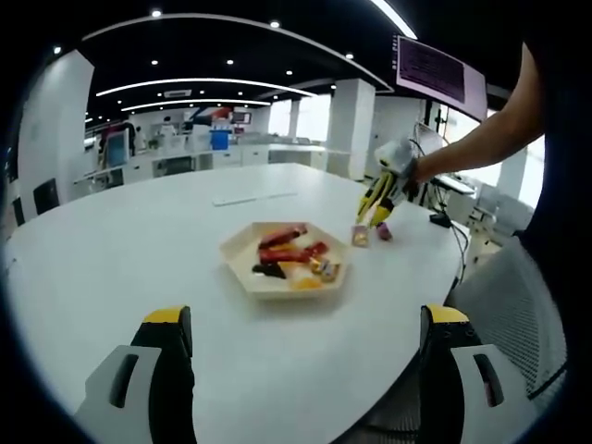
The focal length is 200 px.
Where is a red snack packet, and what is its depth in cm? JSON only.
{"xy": [282, 236], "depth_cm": 34.8}
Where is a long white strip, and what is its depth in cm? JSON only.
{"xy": [188, 101], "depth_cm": 462.6}
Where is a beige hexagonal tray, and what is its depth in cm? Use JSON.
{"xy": [239, 250], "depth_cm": 33.0}
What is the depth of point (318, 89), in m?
4.730
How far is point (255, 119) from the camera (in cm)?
541.8
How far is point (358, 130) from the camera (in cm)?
400.9
